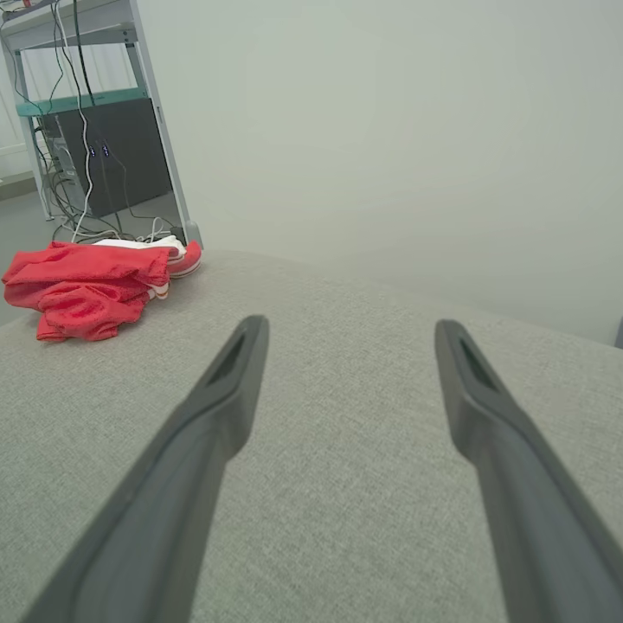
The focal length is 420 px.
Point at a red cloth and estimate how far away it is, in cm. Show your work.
Pixel: (82, 282)
Opposite edges: (5, 288), (149, 295)
Span in the image = sqrt((149 - 5)^2 + (295 - 288)^2) = 144 px
Real span ≈ 13.7 cm
Distance = focal length * real span / span in the image = 420 * 13.7 / 144 = 40.0 cm
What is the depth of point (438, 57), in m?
0.599
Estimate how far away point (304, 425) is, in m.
0.267
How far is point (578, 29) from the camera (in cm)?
49.4
